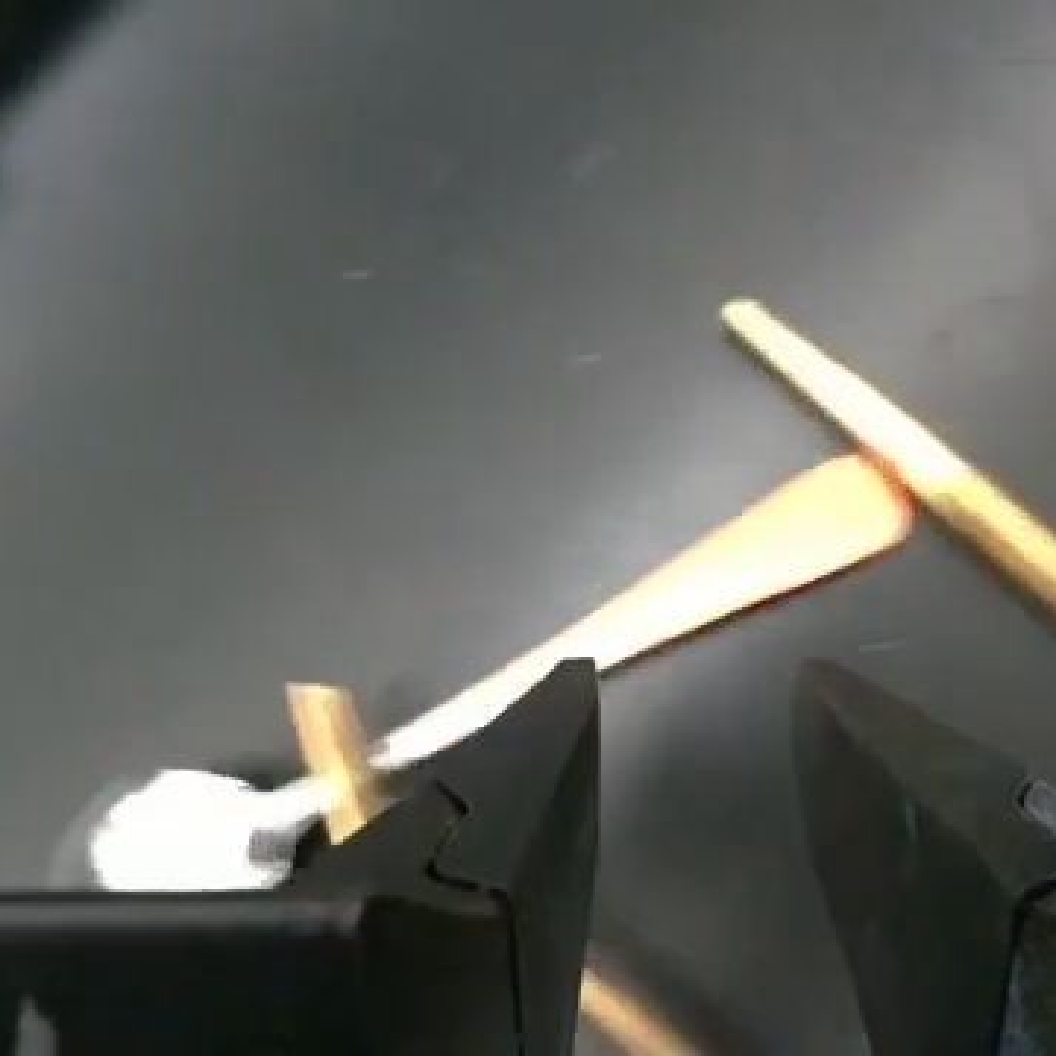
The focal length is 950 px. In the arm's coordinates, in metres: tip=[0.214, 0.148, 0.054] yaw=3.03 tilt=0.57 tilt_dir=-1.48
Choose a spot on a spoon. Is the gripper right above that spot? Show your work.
Spoon: pixel (673, 599)
Where the gripper would land: (710, 713)
Gap right in the picture ≈ -0.006 m
Gap up in the picture ≈ 0.017 m
Picture right, in the arm's axes = (cos(yaw), sin(yaw)) = (cos(3.03), sin(3.03)) = (-0.994, 0.111)
Picture up, in the arm's axes = (-sin(yaw), cos(yaw)) = (-0.111, -0.994)
Move = gap right × picture right + gap up × picture up = -0.006 × (-0.994, 0.111) + 0.017 × (-0.111, -0.994) = (0.004, -0.018) m
Goal = tip + move = (0.214, 0.148) + (0.004, -0.018) = (0.218, 0.130) m
Distance to move = √(0.004² + (-0.018)²) = 0.018 m
Lined up (within 0.02 m)? 0.018 < 0.02, so yes
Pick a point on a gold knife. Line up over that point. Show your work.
Gold knife: pixel (1042, 573)
Where the gripper would land: (710, 713)
Gap right in the picture ≈ 0.052 m
Gap up in the picture ≈ 0.021 m
Picture right, in the arm's axes = (cos(yaw), sin(yaw)) = (cos(3.03), sin(3.03)) = (-0.994, 0.111)
Picture up, in the arm's axes = (-sin(yaw), cos(yaw)) = (-0.111, -0.994)
Move = gap right × picture right + gap up × picture up = 0.052 × (-0.994, 0.111) + 0.021 × (-0.111, -0.994) = (-0.054, -0.015) m
Goal = tip + move = (0.214, 0.148) + (-0.054, -0.015) = (0.160, 0.133) m
Distance to move = √((-0.054)² + (-0.015)²) = 0.056 m
Lined up before the move (within 0.02 m)? 0.056 ≥ 0.02, so no
